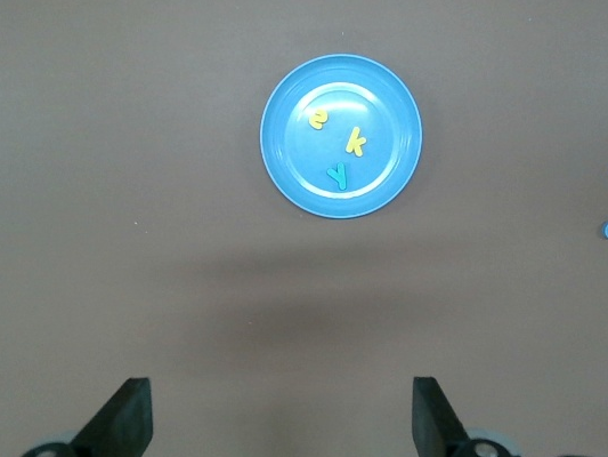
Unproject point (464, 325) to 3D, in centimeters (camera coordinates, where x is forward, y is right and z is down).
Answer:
(60.2, 22.0, 13.2)

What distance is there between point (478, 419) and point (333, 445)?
0.209 meters

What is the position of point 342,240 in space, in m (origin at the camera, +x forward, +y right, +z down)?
(0.585, 0.051, 0.016)

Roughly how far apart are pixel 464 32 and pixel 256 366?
514mm

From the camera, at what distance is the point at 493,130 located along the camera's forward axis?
0.557 metres

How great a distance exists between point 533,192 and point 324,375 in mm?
373

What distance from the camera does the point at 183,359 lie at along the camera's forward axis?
24.32 inches

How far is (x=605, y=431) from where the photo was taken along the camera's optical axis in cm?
62.5

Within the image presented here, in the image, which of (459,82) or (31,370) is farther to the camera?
(31,370)

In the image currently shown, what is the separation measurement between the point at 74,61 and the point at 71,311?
329 mm

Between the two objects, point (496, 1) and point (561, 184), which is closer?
point (496, 1)

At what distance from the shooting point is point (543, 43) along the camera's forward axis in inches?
21.16

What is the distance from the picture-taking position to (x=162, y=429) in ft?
2.088

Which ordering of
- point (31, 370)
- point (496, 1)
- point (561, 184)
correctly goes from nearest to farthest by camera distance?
1. point (496, 1)
2. point (561, 184)
3. point (31, 370)

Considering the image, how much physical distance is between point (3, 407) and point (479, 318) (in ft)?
2.229

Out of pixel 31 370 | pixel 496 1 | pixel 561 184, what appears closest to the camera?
pixel 496 1

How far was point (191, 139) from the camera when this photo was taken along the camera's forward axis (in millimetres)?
566

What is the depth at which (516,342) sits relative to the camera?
0.605 metres

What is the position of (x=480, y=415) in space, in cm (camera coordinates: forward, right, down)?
(62.4, 25.1, 26.5)

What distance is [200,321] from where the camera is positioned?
1.993 feet

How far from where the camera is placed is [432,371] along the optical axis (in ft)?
2.014

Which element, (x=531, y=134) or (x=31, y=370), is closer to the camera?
(x=531, y=134)

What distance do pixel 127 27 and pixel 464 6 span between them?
1.371 feet
